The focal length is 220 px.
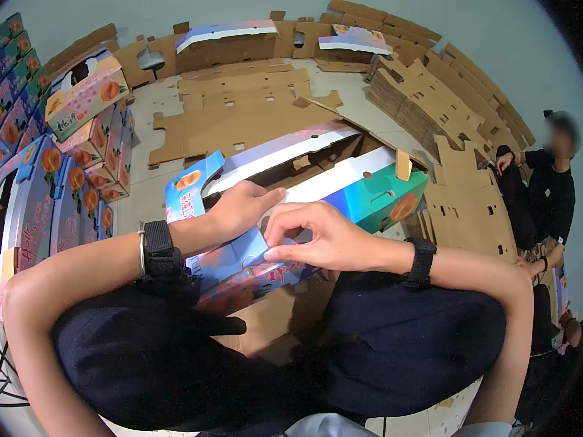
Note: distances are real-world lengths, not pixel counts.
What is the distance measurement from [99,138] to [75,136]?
0.254ft

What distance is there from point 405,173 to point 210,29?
3.355 feet

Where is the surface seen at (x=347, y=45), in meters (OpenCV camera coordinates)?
(0.355, -1.001, 0.990)

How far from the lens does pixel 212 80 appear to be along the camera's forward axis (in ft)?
2.79

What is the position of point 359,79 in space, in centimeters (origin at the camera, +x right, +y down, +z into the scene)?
(40.8, -78.8, 105.6)

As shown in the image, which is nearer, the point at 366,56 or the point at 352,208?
the point at 352,208

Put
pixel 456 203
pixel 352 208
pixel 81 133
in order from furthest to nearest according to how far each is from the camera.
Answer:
1. pixel 456 203
2. pixel 81 133
3. pixel 352 208

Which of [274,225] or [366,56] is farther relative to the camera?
[366,56]

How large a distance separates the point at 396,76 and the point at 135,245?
1267 mm

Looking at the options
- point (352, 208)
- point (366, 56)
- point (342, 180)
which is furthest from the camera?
point (366, 56)

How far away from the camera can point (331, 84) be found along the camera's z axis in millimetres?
1014

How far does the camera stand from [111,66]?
1.067ft

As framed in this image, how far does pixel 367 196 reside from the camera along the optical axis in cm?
29.3

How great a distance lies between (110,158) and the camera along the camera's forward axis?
1.554 ft

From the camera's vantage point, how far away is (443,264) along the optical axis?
194mm

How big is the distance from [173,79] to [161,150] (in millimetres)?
536

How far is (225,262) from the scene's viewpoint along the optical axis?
246 millimetres

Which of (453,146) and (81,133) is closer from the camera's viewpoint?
(81,133)

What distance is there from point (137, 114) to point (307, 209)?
0.98 meters

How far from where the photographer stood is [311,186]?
310 mm

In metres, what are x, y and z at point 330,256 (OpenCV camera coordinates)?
(0.039, 0.037, 0.217)

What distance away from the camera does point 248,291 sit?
26.8 cm

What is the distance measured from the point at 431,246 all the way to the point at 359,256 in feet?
0.26
